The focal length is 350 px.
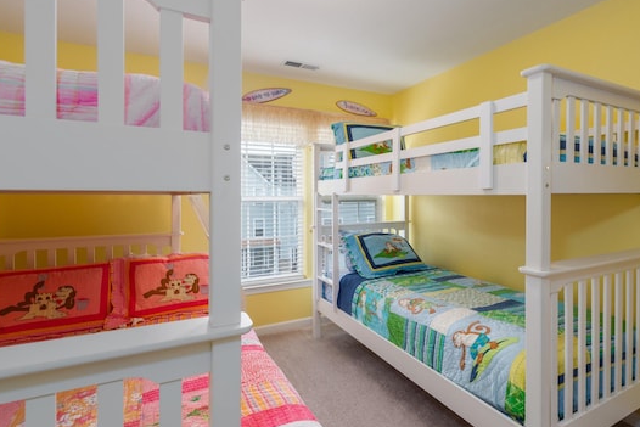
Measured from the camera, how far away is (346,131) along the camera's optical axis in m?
2.77

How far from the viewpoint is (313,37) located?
8.04 ft

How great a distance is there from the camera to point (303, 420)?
1.24 metres

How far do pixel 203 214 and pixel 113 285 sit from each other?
0.69 m

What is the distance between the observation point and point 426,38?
95.5 inches

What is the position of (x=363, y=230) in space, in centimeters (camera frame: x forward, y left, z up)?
(332, -42, -16)

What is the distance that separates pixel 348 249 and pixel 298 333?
99cm

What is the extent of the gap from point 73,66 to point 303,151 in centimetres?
189

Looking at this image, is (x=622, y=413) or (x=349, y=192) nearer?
(x=622, y=413)

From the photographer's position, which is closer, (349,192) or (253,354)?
(253,354)

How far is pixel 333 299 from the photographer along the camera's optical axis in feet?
9.67

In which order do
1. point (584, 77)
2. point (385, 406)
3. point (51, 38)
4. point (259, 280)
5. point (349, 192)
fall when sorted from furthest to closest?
1. point (259, 280)
2. point (349, 192)
3. point (385, 406)
4. point (584, 77)
5. point (51, 38)

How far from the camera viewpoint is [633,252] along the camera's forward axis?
1.67m

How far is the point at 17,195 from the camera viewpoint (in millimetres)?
2490

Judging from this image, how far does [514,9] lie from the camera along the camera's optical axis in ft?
6.64

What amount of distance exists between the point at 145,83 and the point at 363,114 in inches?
122

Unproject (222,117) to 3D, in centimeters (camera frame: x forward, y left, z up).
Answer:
(71, 20, 20)

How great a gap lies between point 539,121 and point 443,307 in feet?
3.97

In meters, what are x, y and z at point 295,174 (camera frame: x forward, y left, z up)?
(3.43, 0.24, 0.39)

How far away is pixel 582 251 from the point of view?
2131 millimetres

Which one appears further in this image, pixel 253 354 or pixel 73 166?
pixel 253 354

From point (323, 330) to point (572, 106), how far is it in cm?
274

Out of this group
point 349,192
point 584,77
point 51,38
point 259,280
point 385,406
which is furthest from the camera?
point 259,280
